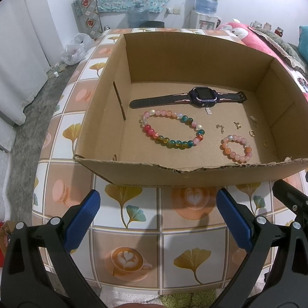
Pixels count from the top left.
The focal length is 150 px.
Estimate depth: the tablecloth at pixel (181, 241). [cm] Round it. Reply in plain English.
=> From where the picture was taken, the tablecloth at pixel (181, 241) is about 17 centimetres away.
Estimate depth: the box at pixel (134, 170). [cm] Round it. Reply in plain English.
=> From where the picture was taken, the box at pixel (134, 170) is about 11 centimetres away.
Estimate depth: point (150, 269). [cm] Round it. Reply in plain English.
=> From where the picture was taken, point (150, 269) is about 15 centimetres away.
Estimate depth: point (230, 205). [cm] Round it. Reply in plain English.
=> From where the picture was taken, point (230, 205) is about 8 centimetres away.
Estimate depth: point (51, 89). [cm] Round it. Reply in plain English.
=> From where the picture was taken, point (51, 89) is about 95 centimetres away.
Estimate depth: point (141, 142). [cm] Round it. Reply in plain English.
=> From where the picture was taken, point (141, 142) is about 22 centimetres away.
